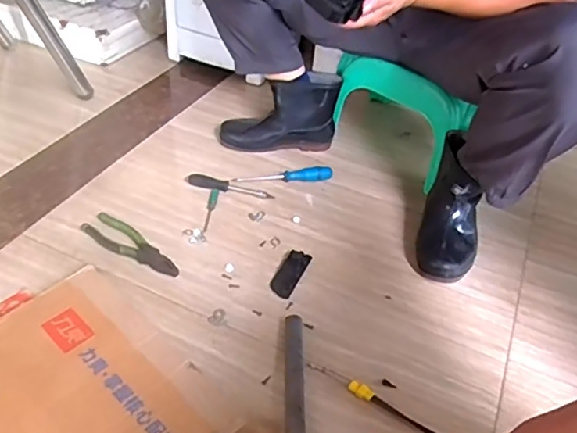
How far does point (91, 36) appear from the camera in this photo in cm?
131.0

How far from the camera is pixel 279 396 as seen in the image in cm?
72.2

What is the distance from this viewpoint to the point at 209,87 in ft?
4.309

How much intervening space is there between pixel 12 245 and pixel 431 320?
0.678m

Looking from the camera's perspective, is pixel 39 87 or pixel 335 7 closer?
pixel 335 7

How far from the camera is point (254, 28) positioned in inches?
38.07

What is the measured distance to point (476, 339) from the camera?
2.666ft

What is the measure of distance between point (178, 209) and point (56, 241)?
0.210m

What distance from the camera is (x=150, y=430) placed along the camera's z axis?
65.6cm

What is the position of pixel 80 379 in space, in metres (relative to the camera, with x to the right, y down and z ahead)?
(-0.265, 0.207, 0.695)

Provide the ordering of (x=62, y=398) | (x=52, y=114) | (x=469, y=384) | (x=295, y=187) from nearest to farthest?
(x=62, y=398), (x=469, y=384), (x=295, y=187), (x=52, y=114)

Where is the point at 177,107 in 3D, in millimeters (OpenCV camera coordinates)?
(-261, -255, 1280)

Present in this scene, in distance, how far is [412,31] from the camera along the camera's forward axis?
917 millimetres

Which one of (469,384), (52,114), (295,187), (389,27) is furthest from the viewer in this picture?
(52,114)

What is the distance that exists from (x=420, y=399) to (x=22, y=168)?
82.1 centimetres

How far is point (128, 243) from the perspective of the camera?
2.946 feet

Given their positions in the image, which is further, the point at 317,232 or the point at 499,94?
the point at 317,232

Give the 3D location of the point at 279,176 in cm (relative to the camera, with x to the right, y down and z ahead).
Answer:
(-1.7, -7.8, 105.5)

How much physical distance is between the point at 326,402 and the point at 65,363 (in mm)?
343

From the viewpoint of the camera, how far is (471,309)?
85.8 centimetres

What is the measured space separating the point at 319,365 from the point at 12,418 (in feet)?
1.270

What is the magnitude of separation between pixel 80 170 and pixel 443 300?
2.361 ft

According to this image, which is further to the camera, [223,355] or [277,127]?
[277,127]
